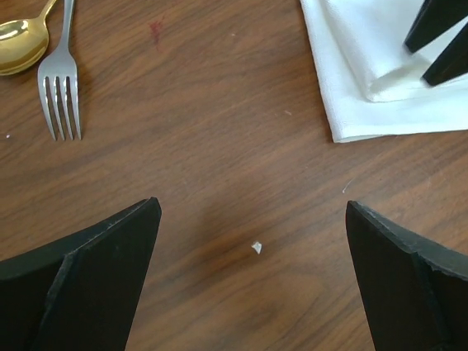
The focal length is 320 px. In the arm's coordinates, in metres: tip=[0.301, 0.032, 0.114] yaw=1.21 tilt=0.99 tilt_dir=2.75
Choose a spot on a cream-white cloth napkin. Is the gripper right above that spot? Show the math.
Cream-white cloth napkin: pixel (361, 0)
Where the gripper would land: (249, 206)
Gap right in the picture ≈ 0.089 m
Gap up in the picture ≈ 0.166 m
Picture right, in the arm's axes = (cos(yaw), sin(yaw)) = (cos(1.21), sin(1.21)) = (0.353, 0.936)
Picture up, in the arm's axes = (-sin(yaw), cos(yaw)) = (-0.936, 0.353)
Move = gap right · picture right + gap up · picture up = 0.089 · (0.353, 0.936) + 0.166 · (-0.936, 0.353) = (-0.124, 0.142) m
New position = tip + move = (0.301, 0.032) + (-0.124, 0.142) = (0.177, 0.174) m
Length of the move = √((-0.124)² + 0.142²) = 0.189 m
Lined up (within 0.02 m)? 0.189 ≥ 0.02, so no
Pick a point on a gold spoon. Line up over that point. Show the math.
Gold spoon: pixel (25, 37)
Where the gripper would land: (249, 206)
Gap right in the picture ≈ -0.161 m
Gap up in the picture ≈ 0.118 m
Picture right, in the arm's axes = (cos(yaw), sin(yaw)) = (cos(1.21), sin(1.21)) = (0.353, 0.936)
Picture up, in the arm's axes = (-sin(yaw), cos(yaw)) = (-0.936, 0.353)
Move = gap right · picture right + gap up · picture up = -0.161 · (0.353, 0.936) + 0.118 · (-0.936, 0.353) = (-0.167, -0.109) m
New position = tip + move = (0.301, 0.032) + (-0.167, -0.109) = (0.134, -0.077) m
Length of the move = √((-0.167)² + (-0.109)²) = 0.199 m
Lined up already (within 0.02 m)? 0.199 ≥ 0.02, so no
